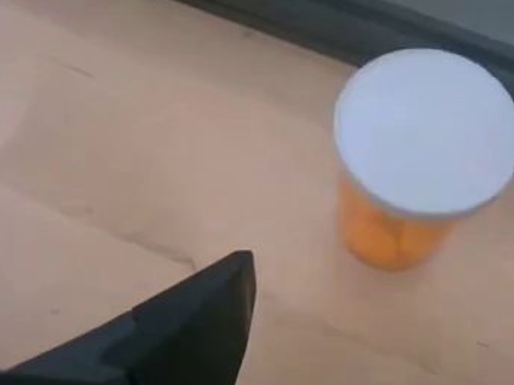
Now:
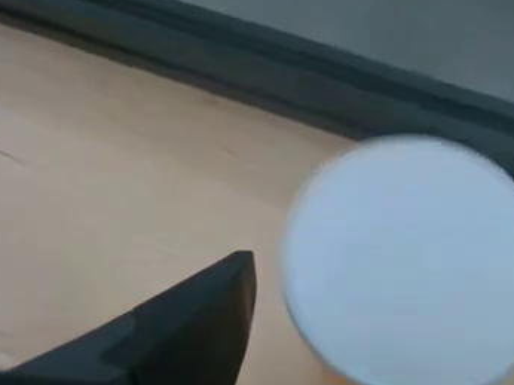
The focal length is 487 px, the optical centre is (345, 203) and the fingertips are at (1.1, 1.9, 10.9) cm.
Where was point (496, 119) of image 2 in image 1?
[490, 55]
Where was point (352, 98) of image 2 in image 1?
[367, 32]
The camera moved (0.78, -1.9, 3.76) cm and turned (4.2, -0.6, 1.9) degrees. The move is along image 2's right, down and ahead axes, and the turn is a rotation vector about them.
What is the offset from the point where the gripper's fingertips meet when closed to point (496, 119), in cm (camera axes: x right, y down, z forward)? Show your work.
Match in image 1: (490, 55)
Lens distortion: small
With the camera's turn undone = (490, 55) rotated by (-4.2, 0.6, -1.9) degrees = (488, 88)
Disparity in y = 88 - 119 = -31 px
Pixels from centre = 88 - 203 = -115 px
Depth = (focal length × move down - pixels from centre × move ahead) / disparity = (487 × (-1.9) - (-115) × 3.76) / (-31) = (-925.3 - (-432.4)) / (-31) = -492.9 / (-31) = 15.9 cm
Right of the camera = (x - centre x) × depth / focal length = (496 - 345) × 15.9 / 487 = 4.9 cm
Down from the camera = (y - centre y) × depth / focal length = (119 - 203) × 15.9 / 487 = -2.7 cm
Offset = (right, down, depth) - fingertips = (4.9, -2.7, 15.9) - (1.1, 1.9, 10.9) = (3.8, -4.6, 5.0) cm
Between the fingers? no
